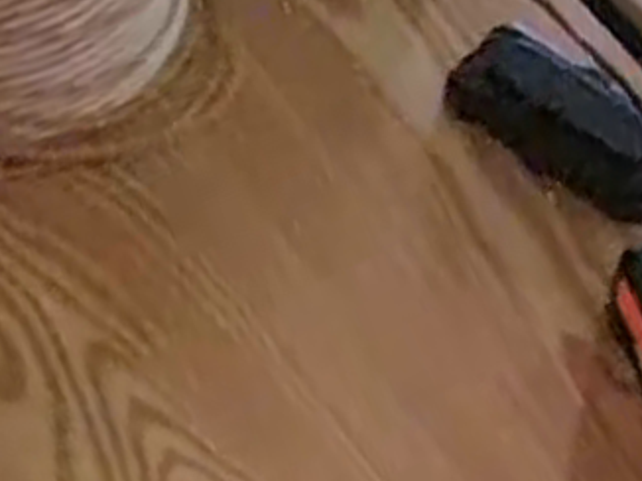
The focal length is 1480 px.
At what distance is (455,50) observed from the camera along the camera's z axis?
695 millimetres

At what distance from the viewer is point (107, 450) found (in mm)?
615

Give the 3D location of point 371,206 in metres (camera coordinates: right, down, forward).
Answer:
(0.023, -0.016, 0.674)

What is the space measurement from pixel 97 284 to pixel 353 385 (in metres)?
0.120

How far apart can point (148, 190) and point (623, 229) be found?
0.214 m

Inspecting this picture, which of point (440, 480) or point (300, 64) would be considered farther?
point (300, 64)

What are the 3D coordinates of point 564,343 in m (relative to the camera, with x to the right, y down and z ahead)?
(0.104, 0.044, 0.628)

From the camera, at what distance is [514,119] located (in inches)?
26.88

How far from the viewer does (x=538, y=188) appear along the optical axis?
66.6cm

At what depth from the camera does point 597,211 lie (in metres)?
0.658

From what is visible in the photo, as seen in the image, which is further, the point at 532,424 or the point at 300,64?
the point at 300,64

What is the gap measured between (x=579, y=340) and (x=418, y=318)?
0.072 m

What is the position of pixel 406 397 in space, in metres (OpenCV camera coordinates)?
(0.037, 0.067, 0.633)

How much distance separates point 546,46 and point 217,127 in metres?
0.157

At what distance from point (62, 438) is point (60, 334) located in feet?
0.159

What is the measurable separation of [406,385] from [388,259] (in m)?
0.060

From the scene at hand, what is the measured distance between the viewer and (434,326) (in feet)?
2.118

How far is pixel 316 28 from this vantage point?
706mm

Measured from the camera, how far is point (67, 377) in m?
0.630

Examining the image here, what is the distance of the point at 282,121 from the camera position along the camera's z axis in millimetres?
692
